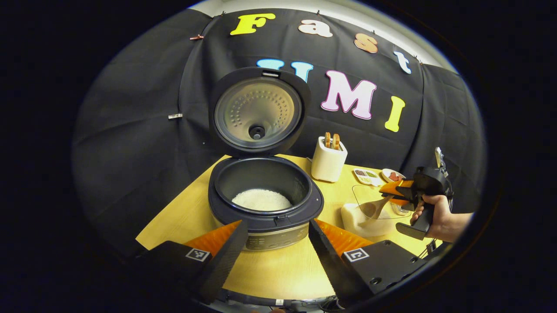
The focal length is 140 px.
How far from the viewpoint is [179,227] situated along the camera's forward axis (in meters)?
0.262

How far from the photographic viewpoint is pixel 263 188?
41.7cm

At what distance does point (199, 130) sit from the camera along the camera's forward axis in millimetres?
809

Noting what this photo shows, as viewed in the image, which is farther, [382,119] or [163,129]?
[382,119]

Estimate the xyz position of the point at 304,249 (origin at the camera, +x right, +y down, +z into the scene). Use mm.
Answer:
(62, 249, 268)

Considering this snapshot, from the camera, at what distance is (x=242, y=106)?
11.36 inches

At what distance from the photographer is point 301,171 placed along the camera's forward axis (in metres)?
0.344

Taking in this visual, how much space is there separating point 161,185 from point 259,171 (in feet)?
2.482

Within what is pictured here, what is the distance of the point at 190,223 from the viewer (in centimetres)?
28.8

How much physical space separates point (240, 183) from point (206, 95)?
2.451ft

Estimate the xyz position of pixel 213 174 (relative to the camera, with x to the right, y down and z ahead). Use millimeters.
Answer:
(-150, 41, 292)

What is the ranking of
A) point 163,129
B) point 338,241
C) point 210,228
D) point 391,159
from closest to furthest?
point 338,241, point 210,228, point 163,129, point 391,159

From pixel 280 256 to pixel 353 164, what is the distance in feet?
2.721

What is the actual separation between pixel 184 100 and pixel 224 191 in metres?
0.828

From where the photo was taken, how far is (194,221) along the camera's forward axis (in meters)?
0.300

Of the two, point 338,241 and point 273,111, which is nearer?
point 338,241

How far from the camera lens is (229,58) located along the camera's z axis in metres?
0.626

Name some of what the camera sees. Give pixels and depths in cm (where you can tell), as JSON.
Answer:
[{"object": "big black rice cooker", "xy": [265, 200], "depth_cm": 37.0}, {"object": "yellow wooden counter", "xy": [278, 269]}]
